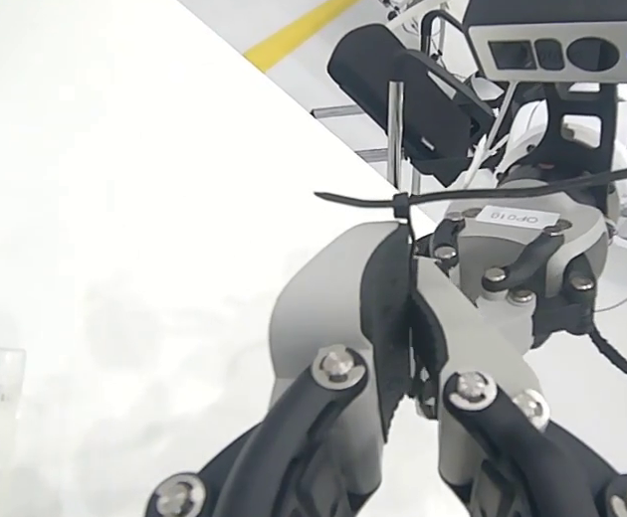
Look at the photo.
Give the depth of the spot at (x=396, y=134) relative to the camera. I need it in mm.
about 1099 mm

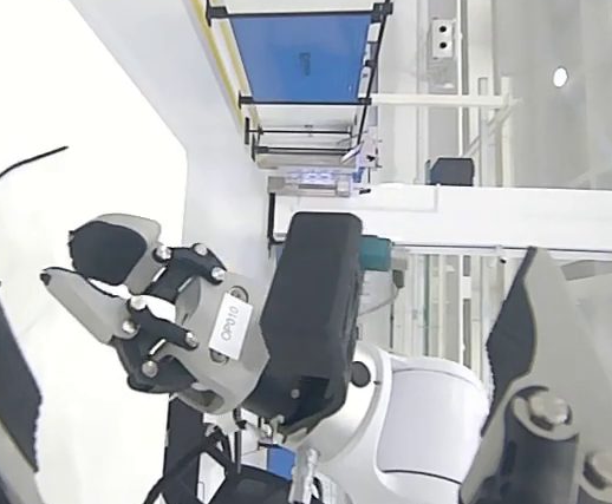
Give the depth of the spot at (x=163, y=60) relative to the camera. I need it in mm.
about 2711 mm

